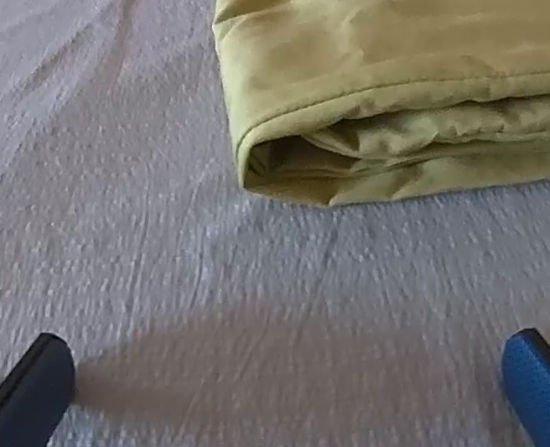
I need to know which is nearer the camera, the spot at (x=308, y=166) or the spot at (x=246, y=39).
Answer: The spot at (x=308, y=166).
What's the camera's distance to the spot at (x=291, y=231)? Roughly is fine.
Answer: It's roughly 145 millimeters from the lens.
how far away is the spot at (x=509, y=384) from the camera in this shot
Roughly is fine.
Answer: The depth is 106 millimeters.
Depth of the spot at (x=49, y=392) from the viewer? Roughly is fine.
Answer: That's 99 millimeters.
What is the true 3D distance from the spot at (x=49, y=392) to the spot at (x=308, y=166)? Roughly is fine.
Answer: I'd say 94 millimeters.
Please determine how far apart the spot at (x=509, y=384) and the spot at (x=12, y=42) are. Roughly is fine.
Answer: roughly 261 millimeters
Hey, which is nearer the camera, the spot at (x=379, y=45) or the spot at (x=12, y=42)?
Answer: The spot at (x=379, y=45) is closer to the camera.
